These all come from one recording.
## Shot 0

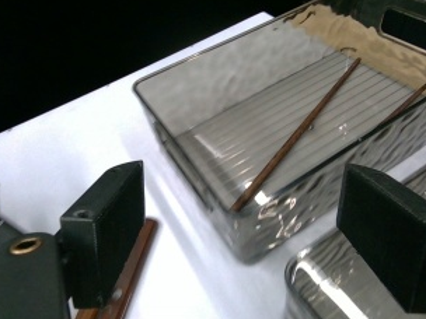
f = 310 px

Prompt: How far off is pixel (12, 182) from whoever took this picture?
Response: 0.305 m

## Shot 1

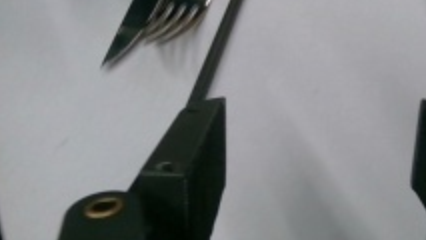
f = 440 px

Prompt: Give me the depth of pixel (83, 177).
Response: 0.181 m

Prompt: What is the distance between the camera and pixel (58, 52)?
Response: 0.220 m

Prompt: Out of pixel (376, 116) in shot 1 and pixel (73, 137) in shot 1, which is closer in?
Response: pixel (376, 116) in shot 1

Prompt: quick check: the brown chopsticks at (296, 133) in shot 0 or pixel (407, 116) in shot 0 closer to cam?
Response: pixel (407, 116) in shot 0

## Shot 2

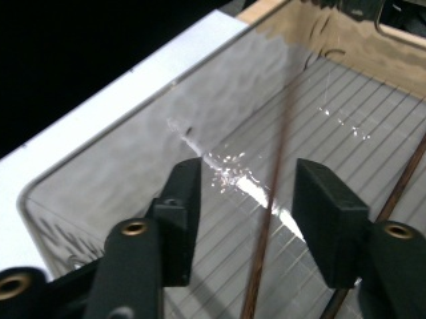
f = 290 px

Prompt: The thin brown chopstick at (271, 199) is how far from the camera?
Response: 0.192 m

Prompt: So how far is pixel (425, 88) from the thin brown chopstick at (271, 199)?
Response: 0.146 m

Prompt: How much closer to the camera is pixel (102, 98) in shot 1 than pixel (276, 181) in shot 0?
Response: 0.059 m

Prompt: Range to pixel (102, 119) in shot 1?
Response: 0.193 m

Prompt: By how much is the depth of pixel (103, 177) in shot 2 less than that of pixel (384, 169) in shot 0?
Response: 0.073 m

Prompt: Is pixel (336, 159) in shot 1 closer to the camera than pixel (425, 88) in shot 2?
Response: yes

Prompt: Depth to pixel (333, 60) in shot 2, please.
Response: 0.250 m

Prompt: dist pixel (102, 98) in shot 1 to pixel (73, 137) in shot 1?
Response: 0.020 m

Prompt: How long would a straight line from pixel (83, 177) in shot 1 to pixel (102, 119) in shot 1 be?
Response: 0.026 m

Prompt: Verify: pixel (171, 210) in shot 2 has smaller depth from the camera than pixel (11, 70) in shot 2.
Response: yes

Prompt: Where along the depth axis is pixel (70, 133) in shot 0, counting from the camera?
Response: 0.339 m

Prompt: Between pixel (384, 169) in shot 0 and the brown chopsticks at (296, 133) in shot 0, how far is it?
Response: 0.079 m

